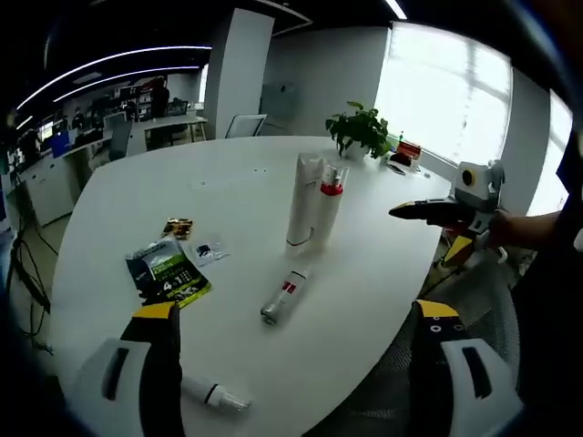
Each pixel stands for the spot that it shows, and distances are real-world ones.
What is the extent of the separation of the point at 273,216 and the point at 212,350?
31.9 centimetres

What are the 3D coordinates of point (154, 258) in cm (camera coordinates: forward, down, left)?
(27.0, 7.2, 25.2)

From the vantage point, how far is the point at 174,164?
63.6cm

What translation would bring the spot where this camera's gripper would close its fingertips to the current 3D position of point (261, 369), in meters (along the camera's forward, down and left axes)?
(0.050, 0.130, 0.038)

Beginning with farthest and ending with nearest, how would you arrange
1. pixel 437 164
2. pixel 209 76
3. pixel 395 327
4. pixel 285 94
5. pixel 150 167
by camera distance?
pixel 285 94 → pixel 209 76 → pixel 437 164 → pixel 150 167 → pixel 395 327

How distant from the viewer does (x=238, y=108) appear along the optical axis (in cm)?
252.6

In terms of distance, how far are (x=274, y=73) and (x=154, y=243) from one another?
393.9cm

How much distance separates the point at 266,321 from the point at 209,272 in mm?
123

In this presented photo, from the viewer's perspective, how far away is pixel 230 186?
54.1 centimetres

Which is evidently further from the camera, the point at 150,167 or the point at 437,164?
the point at 437,164

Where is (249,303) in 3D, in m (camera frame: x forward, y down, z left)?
(0.252, 0.124, 0.067)

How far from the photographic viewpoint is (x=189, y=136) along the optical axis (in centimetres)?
290.1

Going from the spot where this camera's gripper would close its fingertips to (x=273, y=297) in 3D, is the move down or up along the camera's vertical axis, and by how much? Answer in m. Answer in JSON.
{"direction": "down", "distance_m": 0.056}

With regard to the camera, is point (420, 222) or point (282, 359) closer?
point (282, 359)

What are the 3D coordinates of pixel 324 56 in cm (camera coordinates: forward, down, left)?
(224.1, -255.9, -46.0)

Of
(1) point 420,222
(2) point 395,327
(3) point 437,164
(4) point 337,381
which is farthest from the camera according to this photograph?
(3) point 437,164

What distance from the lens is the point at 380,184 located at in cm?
78.4

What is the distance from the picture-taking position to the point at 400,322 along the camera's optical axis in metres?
0.247

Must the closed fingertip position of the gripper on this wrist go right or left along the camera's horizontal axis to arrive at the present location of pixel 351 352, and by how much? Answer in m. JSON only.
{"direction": "right", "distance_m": 0.077}

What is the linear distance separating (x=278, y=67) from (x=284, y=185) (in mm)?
3624

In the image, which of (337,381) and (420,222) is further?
(420,222)

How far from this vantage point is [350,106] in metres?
2.346

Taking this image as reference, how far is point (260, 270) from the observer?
308 mm

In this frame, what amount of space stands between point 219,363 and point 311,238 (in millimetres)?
270

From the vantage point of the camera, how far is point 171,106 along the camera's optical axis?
2.613 metres

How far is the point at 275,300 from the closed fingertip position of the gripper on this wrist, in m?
0.127

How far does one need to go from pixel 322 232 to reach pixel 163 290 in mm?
292
